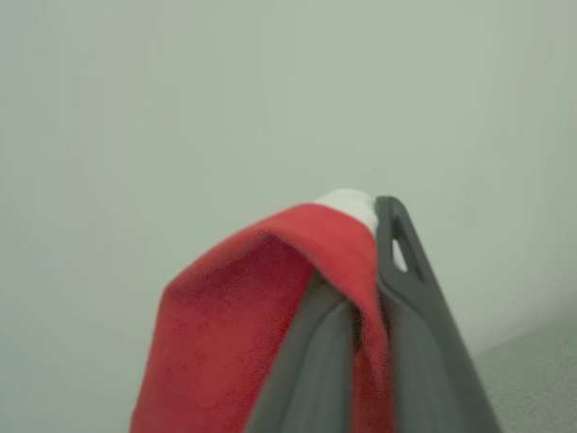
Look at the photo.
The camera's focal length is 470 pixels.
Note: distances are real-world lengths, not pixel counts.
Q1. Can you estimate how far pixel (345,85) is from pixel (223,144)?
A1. 11.6 centimeters.

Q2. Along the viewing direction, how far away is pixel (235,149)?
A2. 41.1 centimeters.

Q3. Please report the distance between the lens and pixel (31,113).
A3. 37.7 centimeters.

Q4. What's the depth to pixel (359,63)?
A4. 40.1 centimeters.

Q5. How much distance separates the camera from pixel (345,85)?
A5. 40.5 centimeters.

